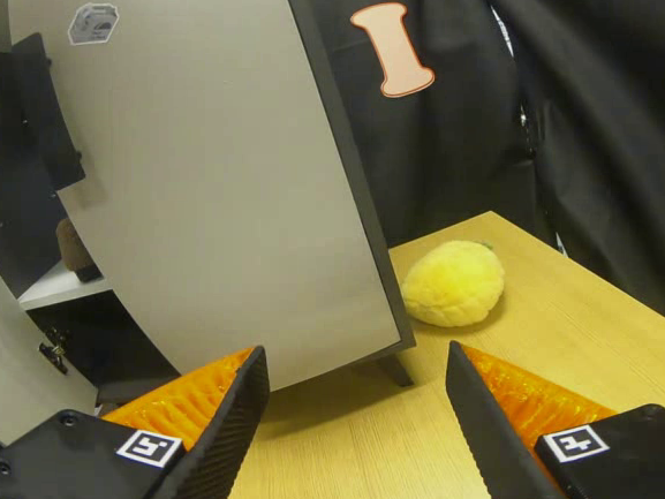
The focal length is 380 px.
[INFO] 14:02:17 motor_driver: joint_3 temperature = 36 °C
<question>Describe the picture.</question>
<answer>A gripper with two black and orange fingers faces a small cabinet with a pale door and a yellow plush toy on a wooden table, with dark fabric hanging behind.</answer>
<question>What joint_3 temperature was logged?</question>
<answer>The logged joint_3 temperature was 36 °C.</answer>
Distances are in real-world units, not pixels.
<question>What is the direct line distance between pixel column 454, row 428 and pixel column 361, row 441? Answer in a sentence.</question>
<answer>Between pixel column 454, row 428 and pixel column 361, row 441, the distance is 4.8in.</answer>
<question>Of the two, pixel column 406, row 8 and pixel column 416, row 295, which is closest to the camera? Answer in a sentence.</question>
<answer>For pixel column 406, row 8 versus pixel column 416, row 295, closer to the camera is pixel column 416, row 295.</answer>
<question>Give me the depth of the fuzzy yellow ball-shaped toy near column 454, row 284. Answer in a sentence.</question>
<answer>The z-distance from the camera to the fuzzy yellow ball-shaped toy near column 454, row 284 is 21.9in.</answer>
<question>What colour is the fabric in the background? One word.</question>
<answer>Black.</answer>
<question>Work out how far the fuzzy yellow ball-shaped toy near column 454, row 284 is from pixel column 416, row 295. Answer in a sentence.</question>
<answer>Measured in 3D, the distance from the fuzzy yellow ball-shaped toy near column 454, row 284 to pixel column 416, row 295 is 2.9in.</answer>
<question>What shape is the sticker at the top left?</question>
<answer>The sticker at the top left is roughly hexagonal.</answer>
